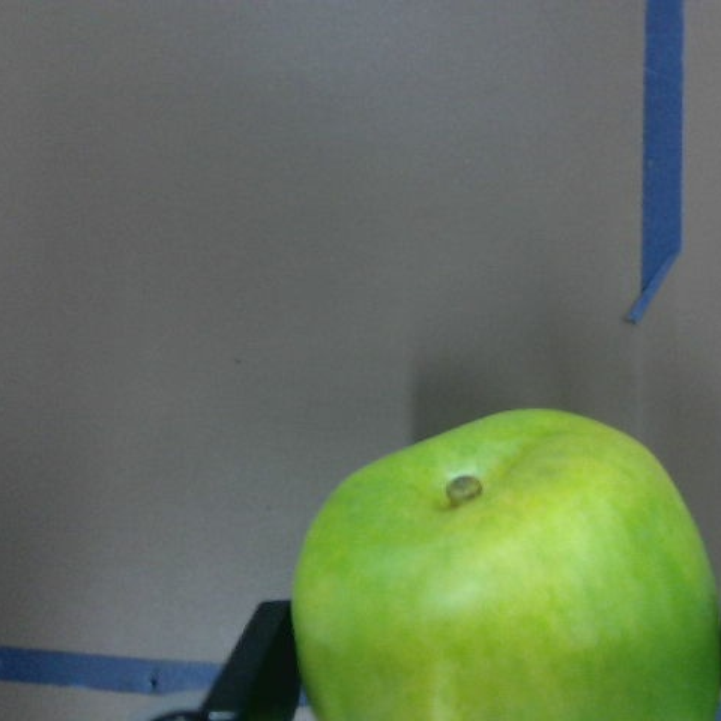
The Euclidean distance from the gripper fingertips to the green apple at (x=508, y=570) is 5.3 centimeters.
